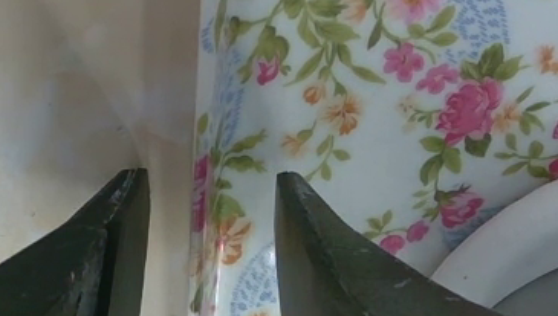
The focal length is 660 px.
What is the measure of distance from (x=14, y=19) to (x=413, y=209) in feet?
0.36

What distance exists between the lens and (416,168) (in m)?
0.17

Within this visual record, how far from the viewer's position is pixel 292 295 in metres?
0.12

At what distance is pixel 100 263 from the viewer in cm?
9.4

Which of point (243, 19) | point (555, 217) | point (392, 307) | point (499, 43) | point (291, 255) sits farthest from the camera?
point (555, 217)

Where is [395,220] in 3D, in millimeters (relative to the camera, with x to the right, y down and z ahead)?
(30, 16, 179)

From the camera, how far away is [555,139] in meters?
0.18

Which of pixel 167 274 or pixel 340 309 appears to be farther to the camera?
pixel 167 274

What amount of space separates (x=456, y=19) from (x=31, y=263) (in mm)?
108

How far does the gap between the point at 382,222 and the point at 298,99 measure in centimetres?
4.6

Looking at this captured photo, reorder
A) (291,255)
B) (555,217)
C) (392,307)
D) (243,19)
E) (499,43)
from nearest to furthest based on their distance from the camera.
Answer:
(392,307) → (291,255) → (243,19) → (499,43) → (555,217)

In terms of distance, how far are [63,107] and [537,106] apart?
0.384 feet

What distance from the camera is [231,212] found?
160 mm

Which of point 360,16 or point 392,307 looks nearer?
point 392,307

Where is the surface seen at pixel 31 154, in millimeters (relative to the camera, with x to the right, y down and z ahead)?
(-54, -1, 138)

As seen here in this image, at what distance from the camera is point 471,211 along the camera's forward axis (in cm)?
18.6

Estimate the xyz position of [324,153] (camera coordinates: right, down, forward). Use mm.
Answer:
(10, -1, 160)

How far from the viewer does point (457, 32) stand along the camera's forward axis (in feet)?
0.51

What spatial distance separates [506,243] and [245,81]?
90mm

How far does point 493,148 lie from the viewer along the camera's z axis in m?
0.18

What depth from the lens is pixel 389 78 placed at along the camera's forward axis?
155mm

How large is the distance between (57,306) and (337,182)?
0.332ft

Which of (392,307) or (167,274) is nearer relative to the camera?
(392,307)
